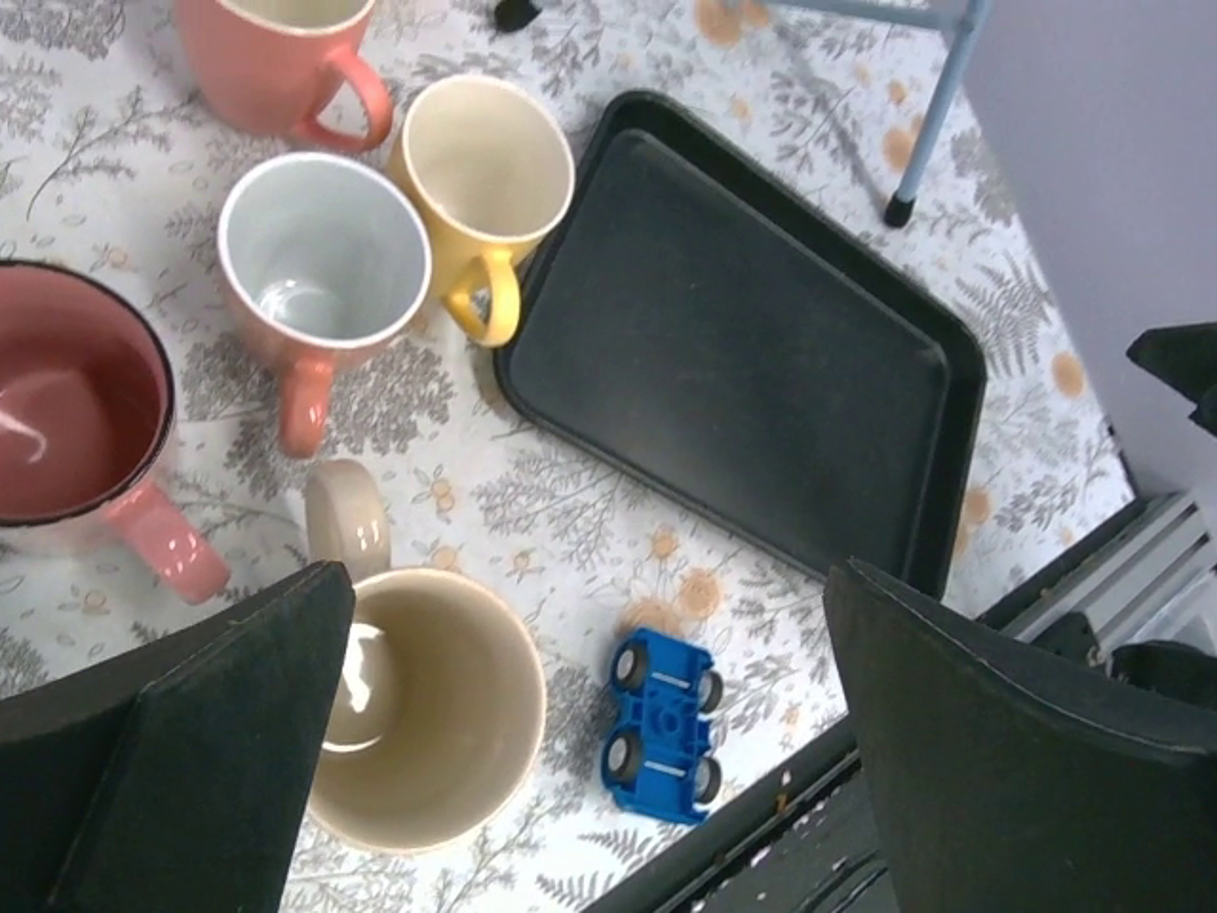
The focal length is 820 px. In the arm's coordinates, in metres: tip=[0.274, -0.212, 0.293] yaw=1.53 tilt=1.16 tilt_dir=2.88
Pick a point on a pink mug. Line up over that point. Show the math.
Pink mug: pixel (4, 369)
Spot straight below the gripper: (381, 613)
Error right in the image ≈ -0.143 m
Error up in the image ≈ 0.097 m
Image right, in the arm's axes = (cos(yaw), sin(yaw)) = (cos(1.53), sin(1.53)) = (0.041, 0.999)
Image up, in the arm's axes = (-sin(yaw), cos(yaw)) = (-0.999, 0.041)
Move = error right × image right + error up × image up = -0.143 × (0.041, 0.999) + 0.097 × (-0.999, 0.041) = (-0.103, -0.139) m
Target = tip + move = (0.274, -0.212) + (-0.103, -0.139) = (0.171, -0.351) m
Distance to move = √((-0.103)² + (-0.139)²) = 0.173 m
Lined up already (within 0.02 m)? 0.173 ≥ 0.02, so no
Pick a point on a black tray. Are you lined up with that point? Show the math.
Black tray: pixel (727, 352)
Spot straight below the gripper: (381, 613)
Error right in the image ≈ 0.232 m
Error up in the image ≈ 0.179 m
Image right, in the arm's axes = (cos(yaw), sin(yaw)) = (cos(1.53), sin(1.53)) = (0.041, 0.999)
Image up, in the arm's axes = (-sin(yaw), cos(yaw)) = (-0.999, 0.041)
Move = error right × image right + error up × image up = 0.232 × (0.041, 0.999) + 0.179 × (-0.999, 0.041) = (-0.169, 0.239) m
Target = tip + move = (0.274, -0.212) + (-0.169, 0.239) = (0.105, 0.027) m
Distance to move = √((-0.169)² + 0.239²) = 0.293 m
Lined up (within 0.02 m)? 0.293 ≥ 0.02, so no
